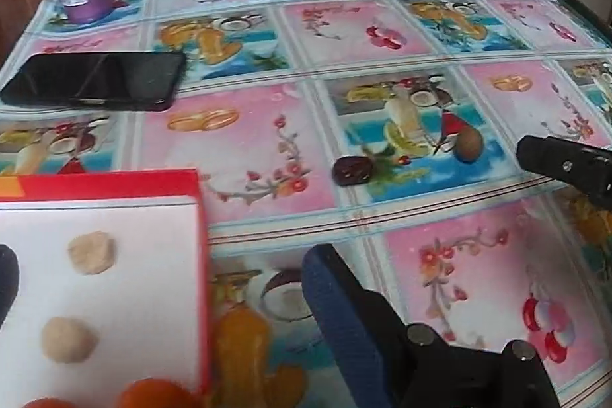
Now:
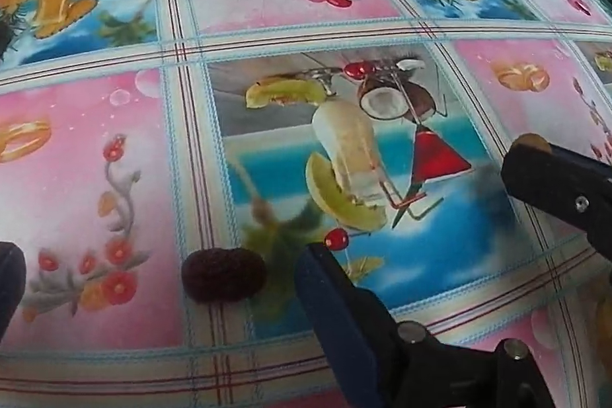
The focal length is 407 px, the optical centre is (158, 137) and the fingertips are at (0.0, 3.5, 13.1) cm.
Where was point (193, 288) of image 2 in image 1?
[339, 180]
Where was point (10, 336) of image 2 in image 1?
[239, 214]
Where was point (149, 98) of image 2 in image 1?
[293, 97]
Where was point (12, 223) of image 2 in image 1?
[225, 160]
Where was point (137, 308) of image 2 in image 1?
[309, 192]
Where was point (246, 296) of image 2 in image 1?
[364, 183]
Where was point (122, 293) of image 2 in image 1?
[300, 187]
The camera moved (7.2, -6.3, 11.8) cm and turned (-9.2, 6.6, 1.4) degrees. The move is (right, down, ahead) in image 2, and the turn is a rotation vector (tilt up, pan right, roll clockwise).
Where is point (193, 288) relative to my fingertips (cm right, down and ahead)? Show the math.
Match in image 1: (339, 180)
Lens distortion: significant, but it mostly cancels in the depth
Corrected for the turn = (339, 180) rotated by (9.2, -6.6, -1.4) degrees = (285, 110)
Parallax in y = 110 - 288 = -178 px
Pixels from centre = 110 - 137 = -27 px
Depth = (focal length * move down - pixels from centre * move ahead) / parallax = (407 * (-6.3) - (-27) * 11.8) / (-178) = (-2564.1 - (-318.6)) / (-178) = -2245.5 / (-178) = 12.6 cm
Right of the camera: about 1.1 cm
Down from the camera: about 4.9 cm
Offset = (right, down, depth) - fingertips = (1.1, 4.9, 12.6) - (0.0, 3.5, 13.1) = (1.1, 1.4, -0.5) cm
Would closing now pinch that exact spot? maybe
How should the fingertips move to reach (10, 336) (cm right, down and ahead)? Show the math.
Match in image 1: (239, 214)
Lens distortion: too large to triangulate
Depth by eye: about 12.3 cm
Right of the camera: about -5.1 cm
Down from the camera: about 6.9 cm
Offset = (right, down, depth) - fingertips = (-5.1, 6.9, 12.3) - (0.0, 3.5, 13.1) = (-5.1, 3.4, -0.8) cm
Would closing now pinch that exact spot? no
